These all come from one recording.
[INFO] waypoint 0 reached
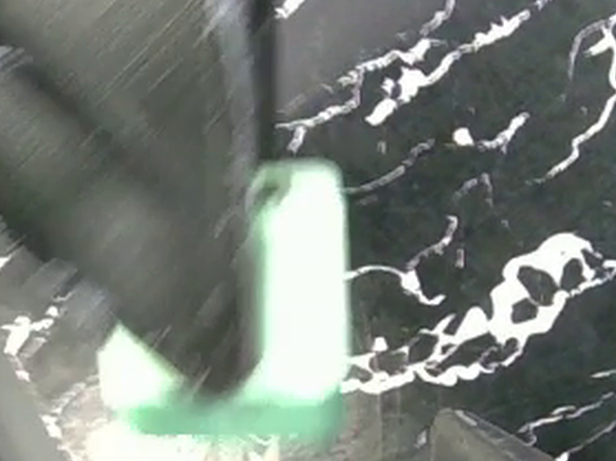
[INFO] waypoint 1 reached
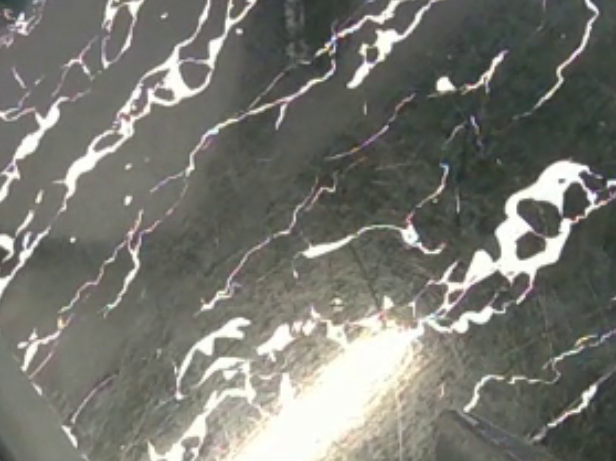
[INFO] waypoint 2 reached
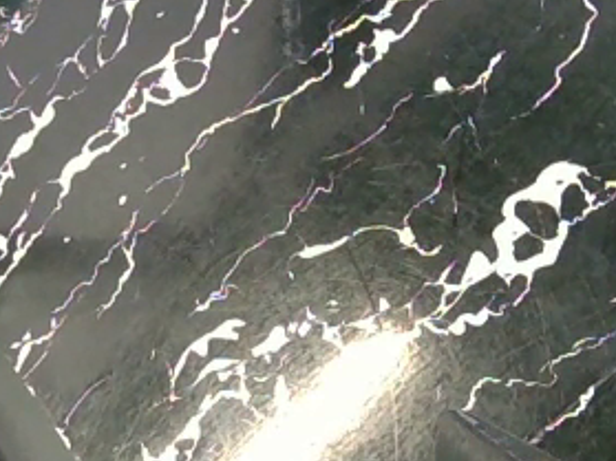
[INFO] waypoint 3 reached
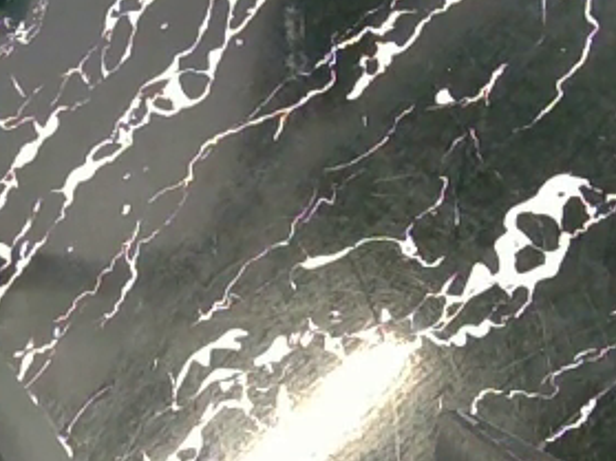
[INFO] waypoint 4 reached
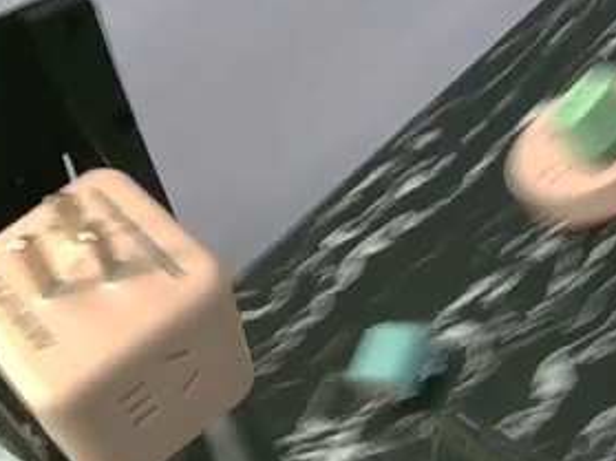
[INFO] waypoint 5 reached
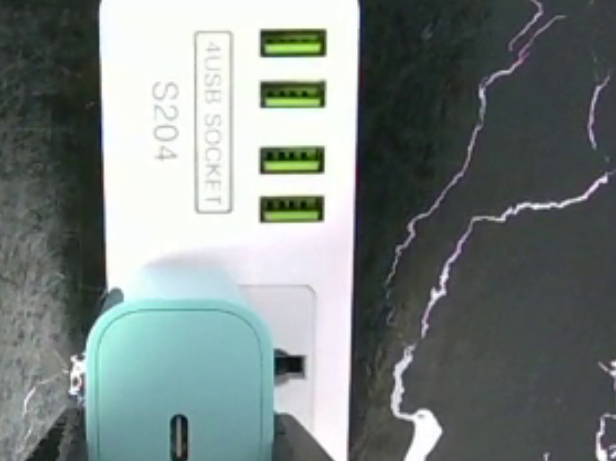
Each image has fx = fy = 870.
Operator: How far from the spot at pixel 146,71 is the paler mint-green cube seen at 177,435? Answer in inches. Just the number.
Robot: 2.8
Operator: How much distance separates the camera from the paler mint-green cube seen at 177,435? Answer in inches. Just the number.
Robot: 4.9
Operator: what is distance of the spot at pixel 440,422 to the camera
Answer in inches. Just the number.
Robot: 8.3
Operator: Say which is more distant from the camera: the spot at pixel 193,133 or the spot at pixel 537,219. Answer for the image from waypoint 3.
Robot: spot at pixel 193,133
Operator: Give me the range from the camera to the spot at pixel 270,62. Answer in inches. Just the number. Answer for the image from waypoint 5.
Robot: 6.5
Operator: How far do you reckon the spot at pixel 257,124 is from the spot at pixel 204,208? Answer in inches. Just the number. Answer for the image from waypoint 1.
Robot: 1.5
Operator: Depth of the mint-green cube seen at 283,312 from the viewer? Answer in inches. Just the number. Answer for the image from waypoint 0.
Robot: 5.3
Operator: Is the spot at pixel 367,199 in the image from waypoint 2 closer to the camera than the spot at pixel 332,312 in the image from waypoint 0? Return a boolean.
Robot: false
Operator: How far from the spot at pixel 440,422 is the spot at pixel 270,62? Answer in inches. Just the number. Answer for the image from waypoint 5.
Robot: 3.9
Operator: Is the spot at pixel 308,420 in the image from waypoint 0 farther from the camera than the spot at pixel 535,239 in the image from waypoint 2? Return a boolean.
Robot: false
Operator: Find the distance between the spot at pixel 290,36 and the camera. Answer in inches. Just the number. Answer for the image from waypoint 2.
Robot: 14.0
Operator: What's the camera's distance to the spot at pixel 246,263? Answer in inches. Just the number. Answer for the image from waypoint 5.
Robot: 6.6
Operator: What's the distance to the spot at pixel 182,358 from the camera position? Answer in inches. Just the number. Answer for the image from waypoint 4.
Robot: 8.1
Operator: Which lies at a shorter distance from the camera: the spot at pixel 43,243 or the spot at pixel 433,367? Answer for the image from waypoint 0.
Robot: spot at pixel 43,243
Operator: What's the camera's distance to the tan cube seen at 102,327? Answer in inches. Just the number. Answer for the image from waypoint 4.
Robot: 7.8
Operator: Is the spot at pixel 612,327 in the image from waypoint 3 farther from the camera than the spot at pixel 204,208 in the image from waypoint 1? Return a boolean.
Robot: false
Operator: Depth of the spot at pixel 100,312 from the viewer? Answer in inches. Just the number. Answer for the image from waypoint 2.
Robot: 13.4
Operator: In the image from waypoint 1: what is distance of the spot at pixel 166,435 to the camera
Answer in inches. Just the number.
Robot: 12.5
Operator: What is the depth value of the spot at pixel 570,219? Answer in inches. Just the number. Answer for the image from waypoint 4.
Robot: 23.2
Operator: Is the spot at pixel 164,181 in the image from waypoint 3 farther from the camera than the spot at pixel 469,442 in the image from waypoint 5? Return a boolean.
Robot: true
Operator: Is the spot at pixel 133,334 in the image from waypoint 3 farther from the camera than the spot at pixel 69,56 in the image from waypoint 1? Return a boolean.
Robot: false
